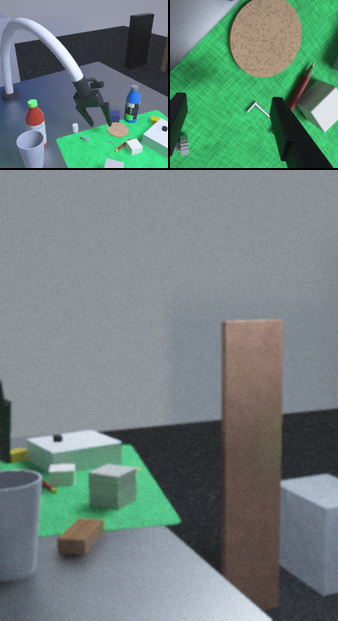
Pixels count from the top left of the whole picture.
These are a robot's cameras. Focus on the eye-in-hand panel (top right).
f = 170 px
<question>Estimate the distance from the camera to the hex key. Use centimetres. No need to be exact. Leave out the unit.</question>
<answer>20</answer>
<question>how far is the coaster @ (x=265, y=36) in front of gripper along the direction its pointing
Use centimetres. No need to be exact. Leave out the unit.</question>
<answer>7</answer>
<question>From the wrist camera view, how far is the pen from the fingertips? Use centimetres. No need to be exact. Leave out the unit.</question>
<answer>11</answer>
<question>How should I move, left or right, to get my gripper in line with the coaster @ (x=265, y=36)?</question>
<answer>right</answer>
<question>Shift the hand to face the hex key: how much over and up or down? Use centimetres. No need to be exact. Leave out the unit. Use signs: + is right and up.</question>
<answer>3, -4</answer>
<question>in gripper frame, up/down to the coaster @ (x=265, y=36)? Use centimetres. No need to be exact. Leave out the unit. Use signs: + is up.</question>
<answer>4</answer>
